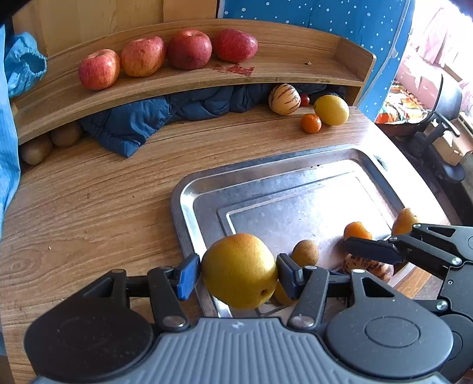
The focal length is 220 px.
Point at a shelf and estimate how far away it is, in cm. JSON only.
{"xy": [295, 68], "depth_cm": 32.3}
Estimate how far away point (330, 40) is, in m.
0.351
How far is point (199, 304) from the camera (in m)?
0.176
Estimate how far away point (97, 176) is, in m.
0.235
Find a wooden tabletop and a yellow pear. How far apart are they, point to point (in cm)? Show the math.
Wooden tabletop: pixel (88, 201), depth ≈ 21.5 cm
Yellow pear: pixel (239, 270), depth ≈ 12.2 cm
Offset across the image ≈ 18.2 cm
Depth offset = 21.5 − 12.2 = 9.3 cm
Distance = √(offset across the image² + depth offset²) = √(18.2² + 9.3²) = 20.4 cm
